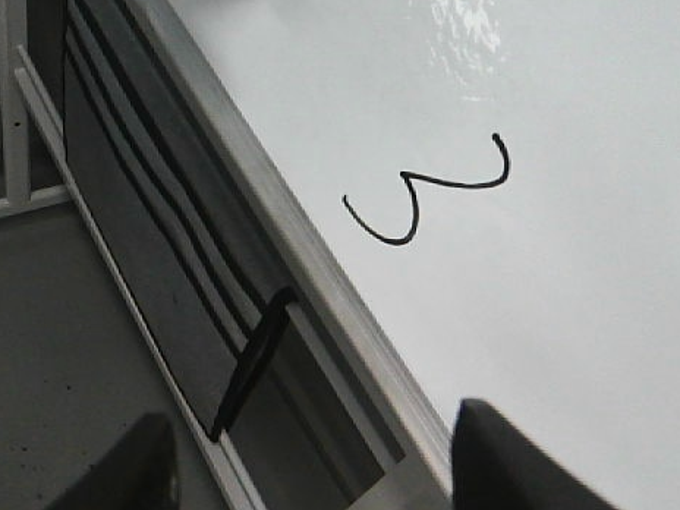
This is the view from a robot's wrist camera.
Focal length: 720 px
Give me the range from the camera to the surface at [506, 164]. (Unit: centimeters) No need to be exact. 35
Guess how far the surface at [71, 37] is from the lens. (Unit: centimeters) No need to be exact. 69
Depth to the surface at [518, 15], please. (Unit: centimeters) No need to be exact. 35
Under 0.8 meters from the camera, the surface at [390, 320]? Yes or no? Yes
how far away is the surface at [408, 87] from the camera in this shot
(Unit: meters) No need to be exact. 0.38
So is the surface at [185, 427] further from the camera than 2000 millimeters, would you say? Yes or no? No
